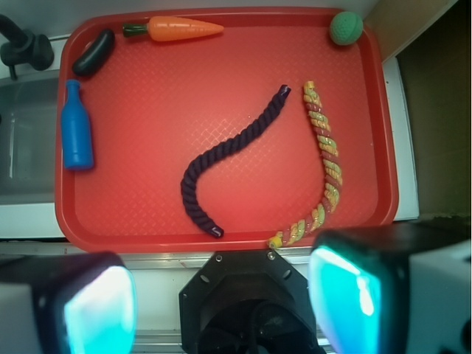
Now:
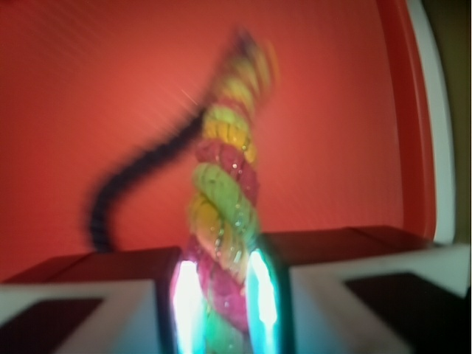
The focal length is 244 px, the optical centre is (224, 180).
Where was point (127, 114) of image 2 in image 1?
[217, 129]
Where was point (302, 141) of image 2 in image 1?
[315, 152]
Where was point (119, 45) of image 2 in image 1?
[216, 90]
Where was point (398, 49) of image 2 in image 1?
[374, 104]
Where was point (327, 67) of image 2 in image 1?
[332, 112]
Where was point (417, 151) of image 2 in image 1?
[384, 164]
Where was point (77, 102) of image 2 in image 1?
[188, 119]
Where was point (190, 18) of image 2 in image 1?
[257, 80]
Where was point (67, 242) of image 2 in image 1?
[172, 199]
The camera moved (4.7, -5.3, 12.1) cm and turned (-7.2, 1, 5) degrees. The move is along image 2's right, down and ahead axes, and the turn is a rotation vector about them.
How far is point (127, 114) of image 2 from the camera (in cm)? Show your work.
Same point in image 1: (217, 129)
Lens distortion: small
Without the rotation = (217, 129) rotated by (7.2, -1, -5) degrees = (206, 97)
Disparity in x = 206 − 127 = 79 px
Pixels from centre = 206 − 224 = -18 px
Depth = (focal length × move right − pixels from centre × move ahead) ÷ disparity = (244 × 4.7 − (-18) × 12.1) ÷ 79 = (1146.8 − (-217.8)) ÷ 79 = 1364.6 ÷ 79 = 17.3 cm
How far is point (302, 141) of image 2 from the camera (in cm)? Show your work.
Same point in image 1: (315, 152)
Lens distortion: small
Without the rotation = (315, 152) rotated by (7.2, -1, -5) degrees = (308, 113)
Disparity in y = 113 − 141 = -28 px
Pixels from centre = 113 − 180 = -67 px
Depth = (focal length × move down − pixels from centre × move ahead) ÷ disparity = (244 × (-5.3) − (-67) × 12.1) ÷ (-28) = (-1293.2 − (-810.7)) ÷ (-28) = -482.5 ÷ (-28) = 17.2 cm
